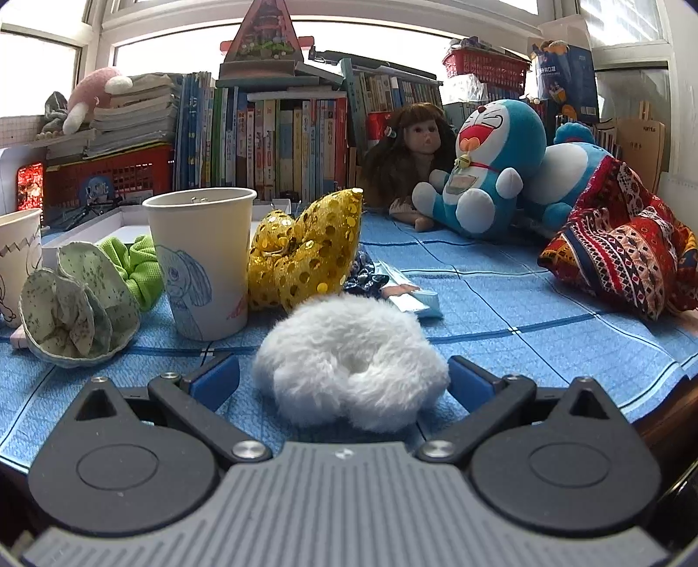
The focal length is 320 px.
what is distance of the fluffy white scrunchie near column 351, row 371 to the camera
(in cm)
13.6 cm
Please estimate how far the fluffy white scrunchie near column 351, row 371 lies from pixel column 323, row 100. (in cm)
61.1 cm
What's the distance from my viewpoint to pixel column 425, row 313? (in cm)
23.2 cm
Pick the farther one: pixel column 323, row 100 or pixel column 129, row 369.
Pixel column 323, row 100
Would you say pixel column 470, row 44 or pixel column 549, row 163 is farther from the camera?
Pixel column 470, row 44
